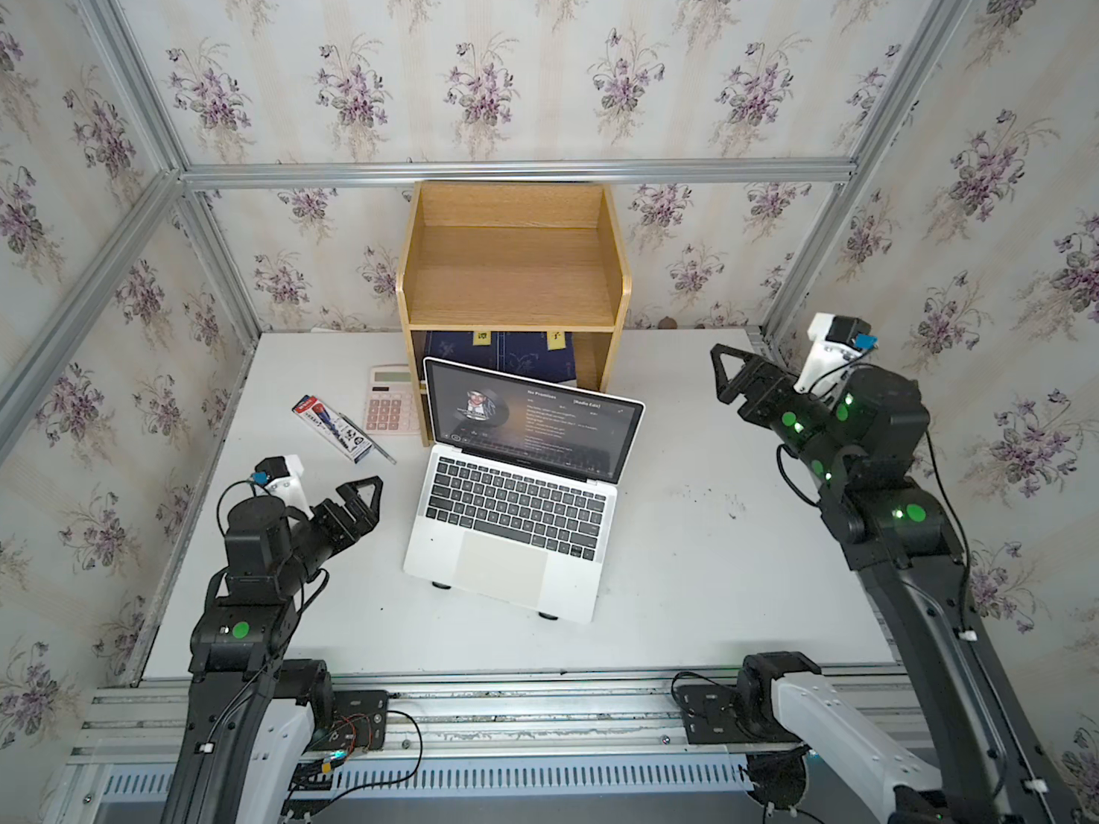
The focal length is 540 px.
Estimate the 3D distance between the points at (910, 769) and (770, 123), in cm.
91.3
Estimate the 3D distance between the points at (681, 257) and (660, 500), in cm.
51.5
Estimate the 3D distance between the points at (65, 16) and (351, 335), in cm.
69.0
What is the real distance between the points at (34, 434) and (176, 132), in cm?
53.6
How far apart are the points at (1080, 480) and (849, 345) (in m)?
0.386
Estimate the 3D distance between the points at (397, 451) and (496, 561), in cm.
29.7
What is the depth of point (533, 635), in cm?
82.3
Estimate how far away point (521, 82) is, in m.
0.886
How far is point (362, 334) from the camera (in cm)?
124.7
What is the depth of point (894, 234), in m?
0.928
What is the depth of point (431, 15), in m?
0.809
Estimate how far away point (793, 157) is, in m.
0.974
